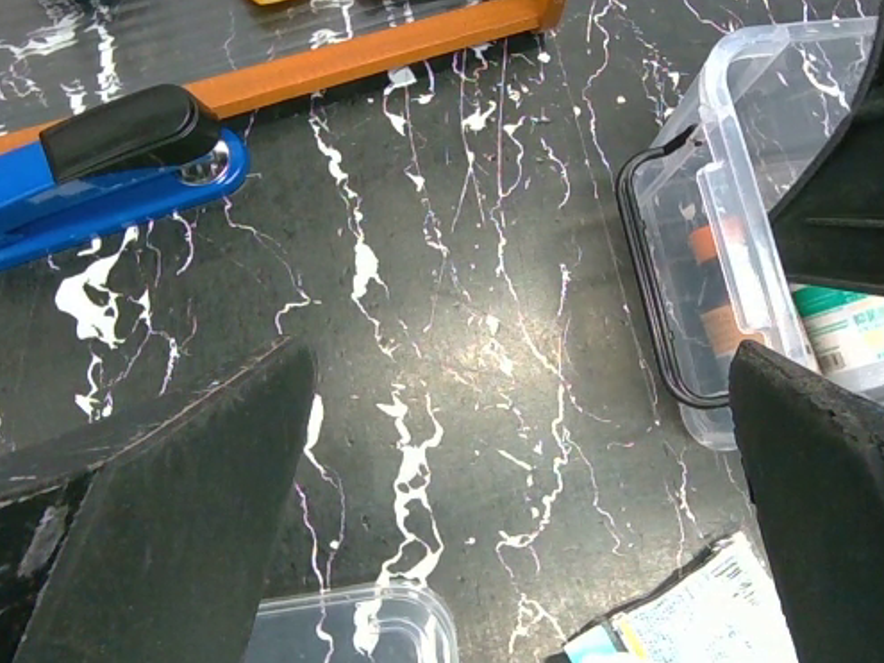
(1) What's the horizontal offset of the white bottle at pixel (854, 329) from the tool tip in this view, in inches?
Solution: right: 6.0
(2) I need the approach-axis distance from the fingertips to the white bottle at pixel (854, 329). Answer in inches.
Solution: 4.2
